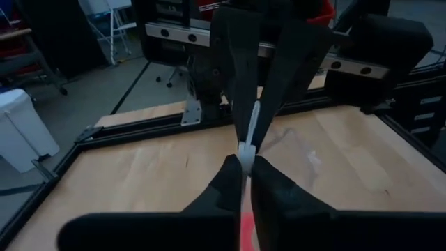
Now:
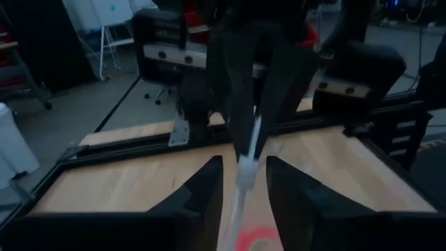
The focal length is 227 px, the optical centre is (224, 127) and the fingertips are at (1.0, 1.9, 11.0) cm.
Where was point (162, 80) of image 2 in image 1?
[167, 60]
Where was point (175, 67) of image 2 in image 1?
[184, 46]
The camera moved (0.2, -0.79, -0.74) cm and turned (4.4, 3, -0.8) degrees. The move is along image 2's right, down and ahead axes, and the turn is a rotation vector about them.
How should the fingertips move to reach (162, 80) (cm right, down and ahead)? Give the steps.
Same point in image 1: (167, 60)
Lens distortion: small
With the camera's turn undone = (167, 60) rotated by (-4.4, -3, 0.8) degrees = (156, 77)
Shift in x = 156 - 162 = -6 px, too small to triangulate
Estimated depth ~ 18.6 cm
Right of the camera = (x - centre x) * depth / focal length = (162 - 224) * 18.6 / 227 = -5.1 cm
Down from the camera = (y - centre y) * depth / focal length = (80 - 127) * 18.6 / 227 = -3.9 cm
From the fingertips = (right, down, depth) - fingertips = (-5.1, -3.9, 18.6) - (1.0, 1.9, 11.0) = (-6.1, -5.8, 7.6) cm
Between the fingers? no
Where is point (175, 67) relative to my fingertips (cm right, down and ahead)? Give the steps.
Same point in image 1: (184, 46)
Lens distortion: small
With the camera's turn undone = (184, 46) rotated by (-4.4, -3, 0.8) degrees = (174, 64)
Shift in y = 64 - 67 = -3 px, too small to triangulate
Estimated depth ~ 18.3 cm
Right of the camera = (x - centre x) * depth / focal length = (175 - 224) * 18.3 / 227 = -4.0 cm
Down from the camera = (y - centre y) * depth / focal length = (67 - 127) * 18.3 / 227 = -4.8 cm
From the fingertips = (right, down, depth) - fingertips = (-4.0, -4.8, 18.3) - (1.0, 1.9, 11.0) = (-5.0, -6.7, 7.3) cm
Between the fingers? no
